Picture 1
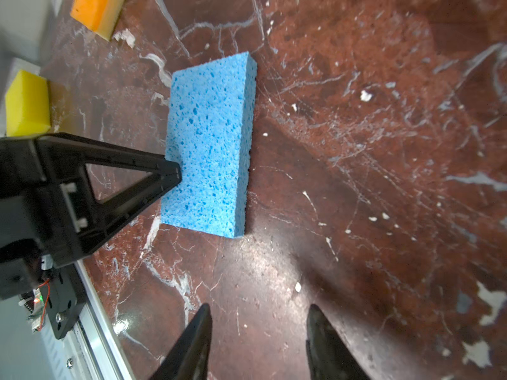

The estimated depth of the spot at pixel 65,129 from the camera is 0.309 metres.
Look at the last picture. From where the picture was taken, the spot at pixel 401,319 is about 0.107 metres away.
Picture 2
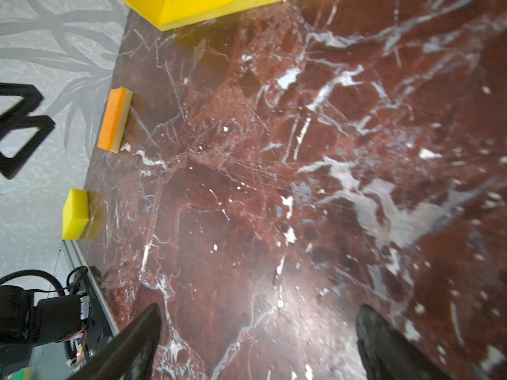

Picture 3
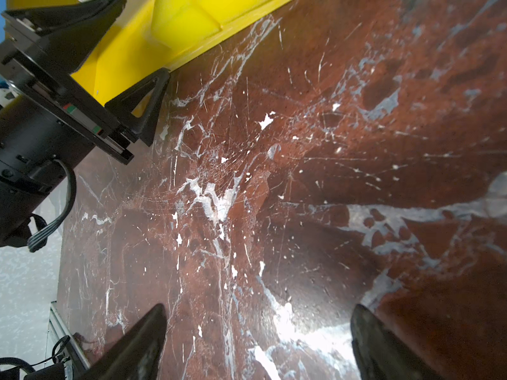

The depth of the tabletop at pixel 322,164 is 0.129 metres.
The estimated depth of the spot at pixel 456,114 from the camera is 0.091 metres.
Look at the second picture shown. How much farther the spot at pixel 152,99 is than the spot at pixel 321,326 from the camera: 0.223 metres.
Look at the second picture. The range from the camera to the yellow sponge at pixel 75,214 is 0.464 metres.
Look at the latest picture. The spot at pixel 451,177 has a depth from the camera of 0.091 metres.
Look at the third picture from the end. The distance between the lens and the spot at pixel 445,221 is 0.102 metres.
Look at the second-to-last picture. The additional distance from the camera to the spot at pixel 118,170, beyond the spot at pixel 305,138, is 0.244 metres.
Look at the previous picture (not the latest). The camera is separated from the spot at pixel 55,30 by 0.498 metres.
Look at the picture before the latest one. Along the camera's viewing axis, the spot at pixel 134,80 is 0.433 metres out.
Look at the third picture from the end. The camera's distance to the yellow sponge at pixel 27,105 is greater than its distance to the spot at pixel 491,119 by 0.219 metres.
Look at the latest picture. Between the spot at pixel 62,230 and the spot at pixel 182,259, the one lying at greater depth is the spot at pixel 62,230.
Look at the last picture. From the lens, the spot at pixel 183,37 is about 0.201 metres away.
